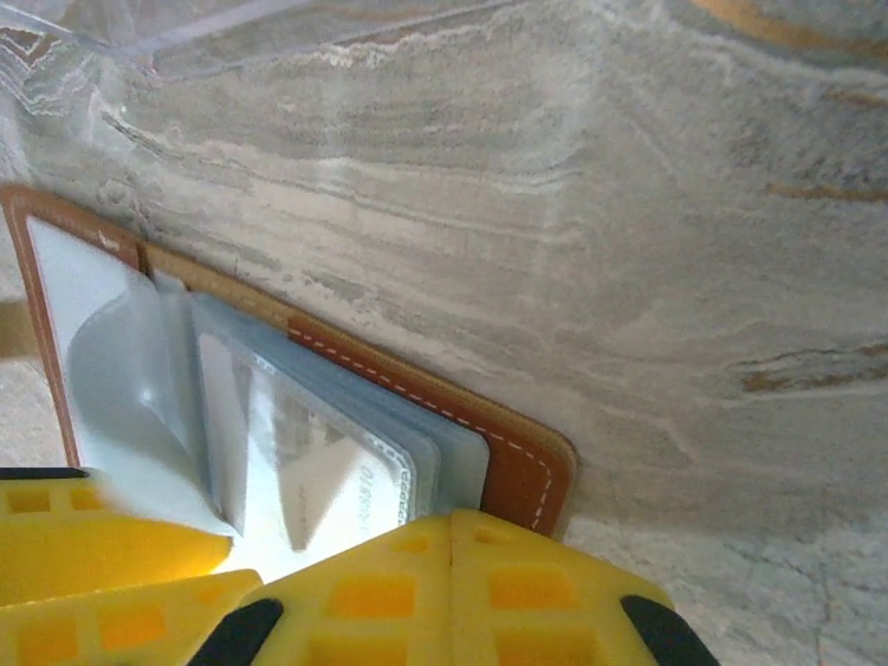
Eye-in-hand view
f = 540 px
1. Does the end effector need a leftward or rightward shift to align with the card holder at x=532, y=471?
Right.
